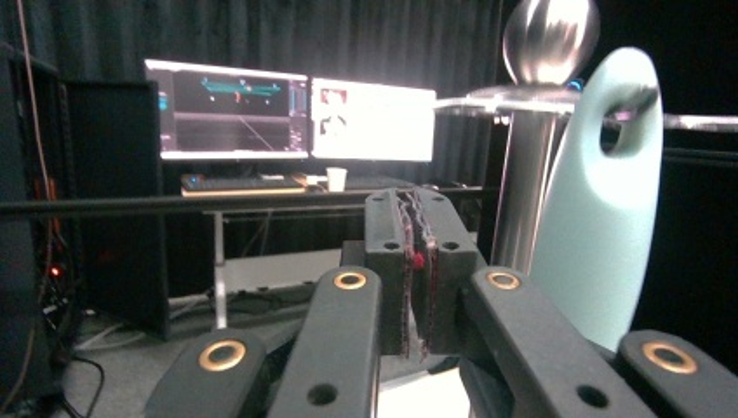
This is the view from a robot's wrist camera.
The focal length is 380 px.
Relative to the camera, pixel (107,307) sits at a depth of 5.5 feet.
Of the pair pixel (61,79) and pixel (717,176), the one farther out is pixel (61,79).
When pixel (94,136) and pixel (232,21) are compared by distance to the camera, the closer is pixel (94,136).
